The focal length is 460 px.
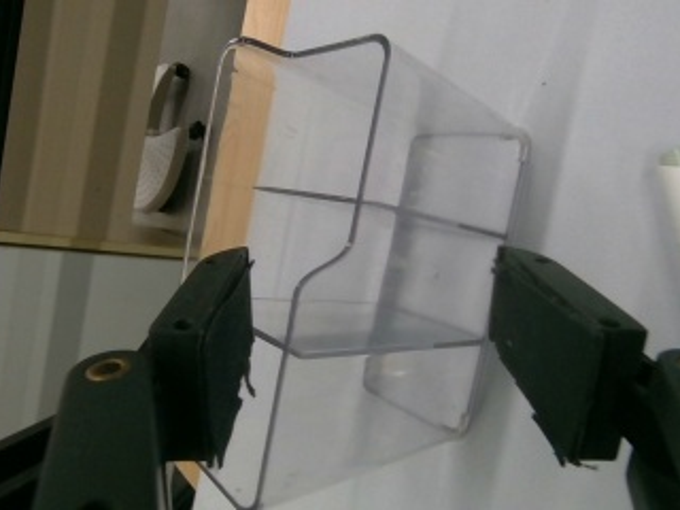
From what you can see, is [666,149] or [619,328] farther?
[666,149]

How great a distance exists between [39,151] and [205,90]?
0.745 m

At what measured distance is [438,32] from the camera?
8.43 inches

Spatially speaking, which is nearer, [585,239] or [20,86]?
[585,239]

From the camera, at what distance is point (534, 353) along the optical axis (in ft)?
0.293

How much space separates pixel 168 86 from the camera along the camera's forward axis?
6.148 feet

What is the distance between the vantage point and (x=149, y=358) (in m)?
0.068

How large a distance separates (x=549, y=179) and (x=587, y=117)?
24 millimetres

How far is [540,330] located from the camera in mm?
87

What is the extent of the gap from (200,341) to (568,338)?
0.197 ft

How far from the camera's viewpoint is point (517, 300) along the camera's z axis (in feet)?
0.312

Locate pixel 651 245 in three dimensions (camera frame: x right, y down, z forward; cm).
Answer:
(9.8, -0.3, 14.9)

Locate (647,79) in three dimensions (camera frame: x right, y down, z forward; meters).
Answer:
(0.100, -0.057, 0.153)

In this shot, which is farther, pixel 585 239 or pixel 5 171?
pixel 5 171

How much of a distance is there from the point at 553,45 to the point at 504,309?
0.412 ft

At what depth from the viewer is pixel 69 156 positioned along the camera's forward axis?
1135 mm

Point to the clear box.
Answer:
(383, 264)

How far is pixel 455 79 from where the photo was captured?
0.676 feet
